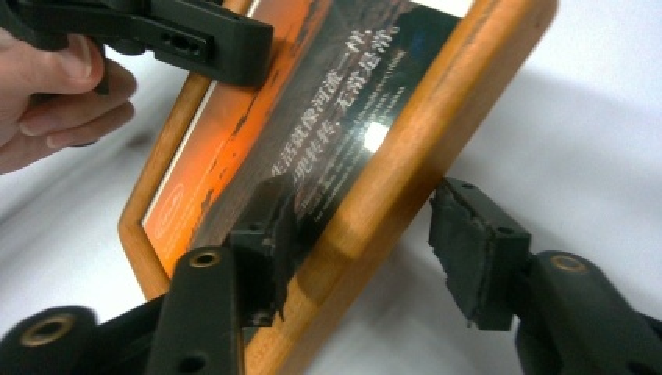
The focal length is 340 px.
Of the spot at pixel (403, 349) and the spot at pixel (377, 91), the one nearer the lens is the spot at pixel (377, 91).
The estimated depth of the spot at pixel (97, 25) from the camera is 11.6 centimeters.
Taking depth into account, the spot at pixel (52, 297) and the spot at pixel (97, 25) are 17.0 centimeters apart.
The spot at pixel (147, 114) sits 25.7 centimeters from the camera.
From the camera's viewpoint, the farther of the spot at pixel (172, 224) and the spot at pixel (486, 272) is the spot at pixel (172, 224).
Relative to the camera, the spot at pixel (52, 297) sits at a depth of 20.0 centimeters.
